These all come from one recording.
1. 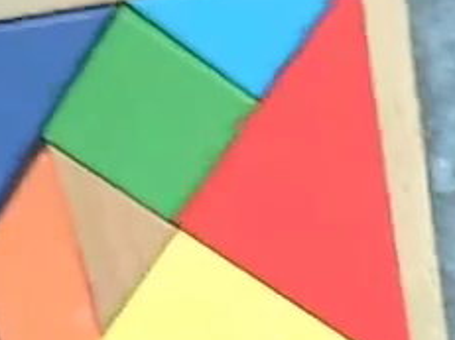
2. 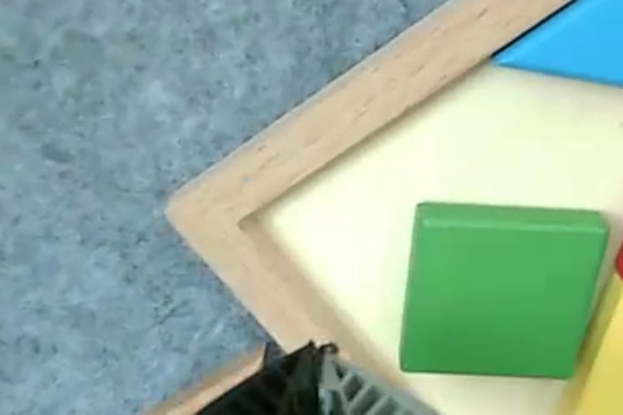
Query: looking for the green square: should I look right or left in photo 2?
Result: Right.
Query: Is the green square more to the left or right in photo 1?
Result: Left.
